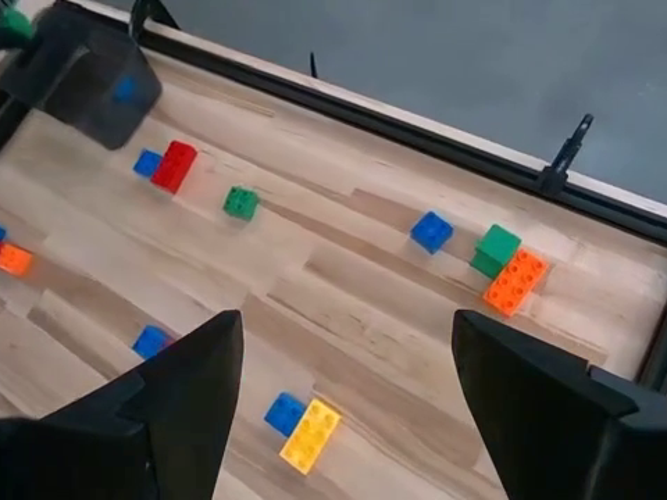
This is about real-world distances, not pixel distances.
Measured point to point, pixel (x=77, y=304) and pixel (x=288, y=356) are 28.3 cm apart.
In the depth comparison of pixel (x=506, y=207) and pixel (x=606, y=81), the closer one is pixel (x=506, y=207).
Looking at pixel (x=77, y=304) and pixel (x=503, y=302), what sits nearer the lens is pixel (x=503, y=302).
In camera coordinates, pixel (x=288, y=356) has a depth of 48.5 cm.
